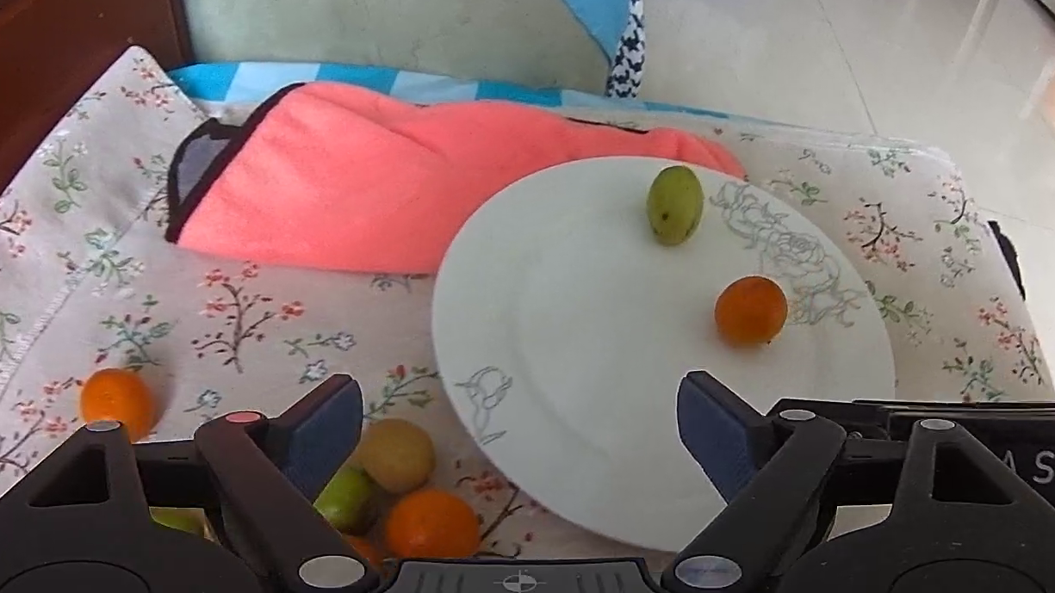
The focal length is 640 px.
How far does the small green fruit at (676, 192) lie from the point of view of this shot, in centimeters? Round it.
30 centimeters.
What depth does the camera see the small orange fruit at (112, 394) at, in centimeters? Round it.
21 centimeters.
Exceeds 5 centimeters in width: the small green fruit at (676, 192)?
No.
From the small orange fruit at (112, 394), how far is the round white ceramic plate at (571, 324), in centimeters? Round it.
19 centimeters.
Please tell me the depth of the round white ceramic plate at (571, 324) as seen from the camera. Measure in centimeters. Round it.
27 centimeters.
